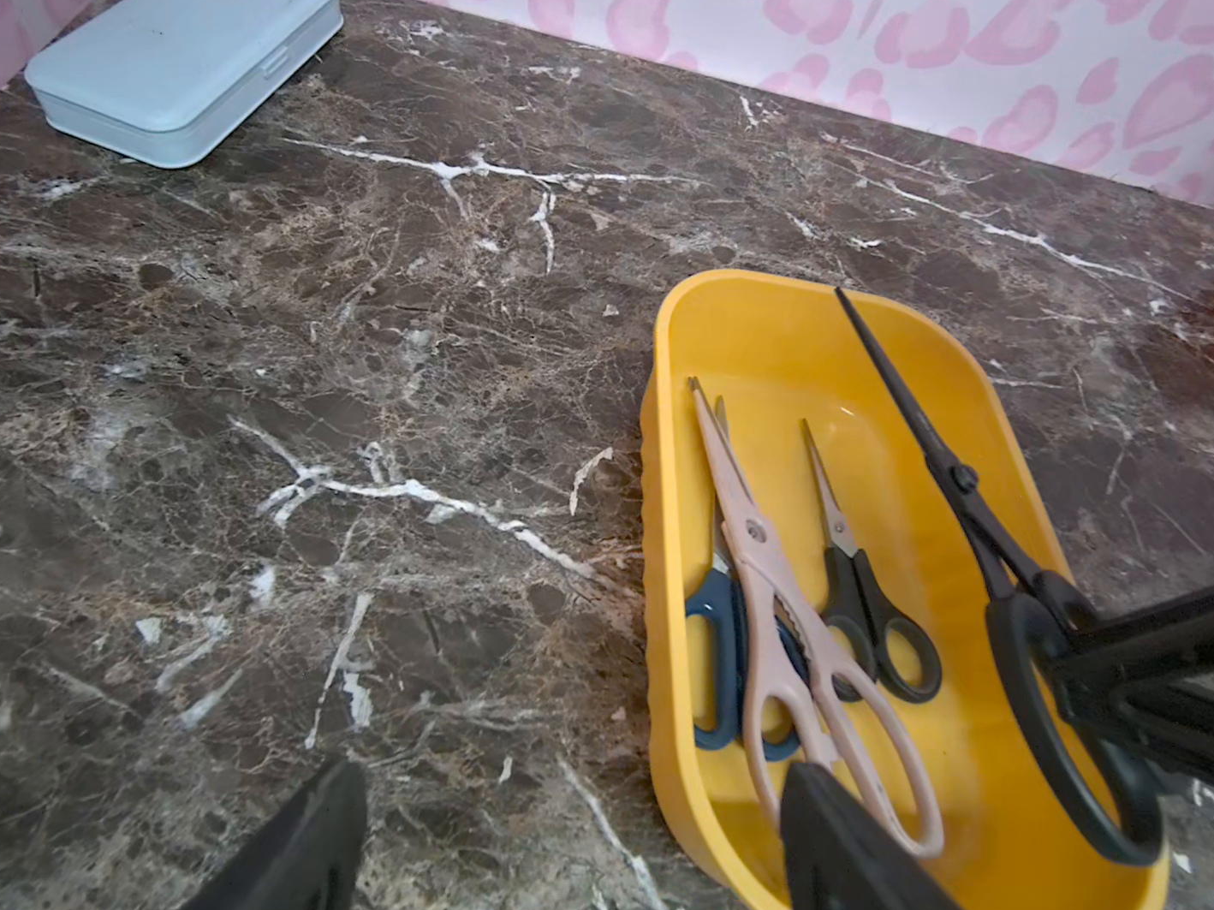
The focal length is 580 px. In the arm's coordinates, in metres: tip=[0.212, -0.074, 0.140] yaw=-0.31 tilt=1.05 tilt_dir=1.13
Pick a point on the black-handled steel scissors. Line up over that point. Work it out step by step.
Black-handled steel scissors: at (860, 612)
Where the gripper would land: (487, 825)
Error right in the picture ≈ 0.162 m
Error up in the picture ≈ 0.079 m
Picture right, in the arm's axes = (cos(yaw), sin(yaw)) = (cos(-0.31), sin(-0.31)) = (0.952, -0.305)
Picture up, in the arm's axes = (-sin(yaw), cos(yaw)) = (0.305, 0.952)
Move = error right * picture right + error up * picture up = 0.162 * (0.952, -0.305) + 0.079 * (0.305, 0.952) = (0.178, 0.026) m
Goal = tip + move = (0.212, -0.074) + (0.178, 0.026) = (0.390, -0.048) m
Length of the move = sqrt(0.178^2 + 0.026^2) = 0.180 m
Lined up before the move (within 0.02 m)? 0.180 >= 0.02, so no
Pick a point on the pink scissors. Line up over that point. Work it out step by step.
Pink scissors: at (770, 584)
Where the gripper would land: (487, 825)
Error right in the picture ≈ 0.112 m
Error up in the picture ≈ 0.084 m
Picture right, in the arm's axes = (cos(yaw), sin(yaw)) = (cos(-0.31), sin(-0.31)) = (0.952, -0.305)
Picture up, in the arm's axes = (-sin(yaw), cos(yaw)) = (0.305, 0.952)
Move = error right * picture right + error up * picture up = 0.112 * (0.952, -0.305) + 0.084 * (0.305, 0.952) = (0.132, 0.046) m
Goal = tip + move = (0.212, -0.074) + (0.132, 0.046) = (0.344, -0.028) m
Length of the move = sqrt(0.132^2 + 0.046^2) = 0.140 m
Lined up before the move (within 0.02 m)? 0.140 >= 0.02, so no
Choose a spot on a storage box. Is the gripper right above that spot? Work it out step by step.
Storage box: at (158, 77)
Where the gripper would land: (487, 825)
Error right in the picture ≈ -0.208 m
Error up in the picture ≈ 0.327 m
Picture right, in the arm's axes = (cos(yaw), sin(yaw)) = (cos(-0.31), sin(-0.31)) = (0.952, -0.305)
Picture up, in the arm's axes = (-sin(yaw), cos(yaw)) = (0.305, 0.952)
Move = error right * picture right + error up * picture up = -0.208 * (0.952, -0.305) + 0.327 * (0.305, 0.952) = (-0.098, 0.375) m
Goal = tip + move = (0.212, -0.074) + (-0.098, 0.375) = (0.114, 0.301) m
Length of the move = sqrt((-0.098)^2 + 0.375^2) = 0.388 m
Lined up (within 0.02 m)? 0.388 >= 0.02, so no
